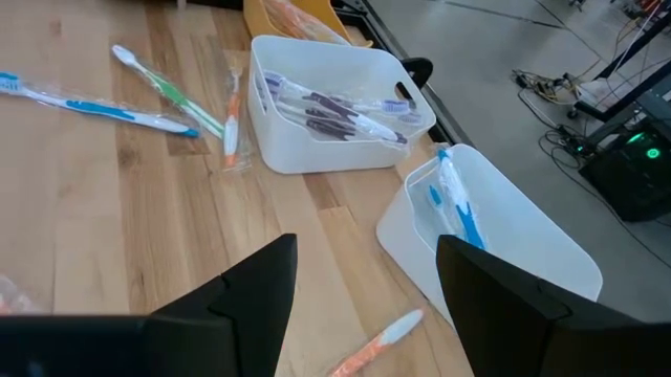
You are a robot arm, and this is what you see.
Operator: Work out how far left or right the orange-and-white toothbrush @ x=404, y=325 is from the claw.
1: 5.2 cm left
2: 5.2 cm right
Robot: 2
Operator: what sideways move puts the gripper in line with the blue-and-white toothbrush @ x=59, y=103?
1: 27.5 cm left
2: 27.5 cm right
Robot: 1
Operator: Compute the depth of the orange-and-white toothbrush @ x=404, y=325 in camera coordinates.
1: 62.4 cm
2: 7.9 cm
3: 31.4 cm
4: 15.7 cm
Robot: 3
Operator: Question for the scene: gripper goes 50 cm ahead in its facing direction — is the blue-and-white toothbrush @ x=59, y=103 still beyond it?
1: Yes
2: No
Robot: 2
Operator: Depth of the white bin @ x=358, y=71 from the viewer?
1: 167.6 cm
2: 86.4 cm
3: 22.9 cm
4: 44.5 cm
Robot: 4
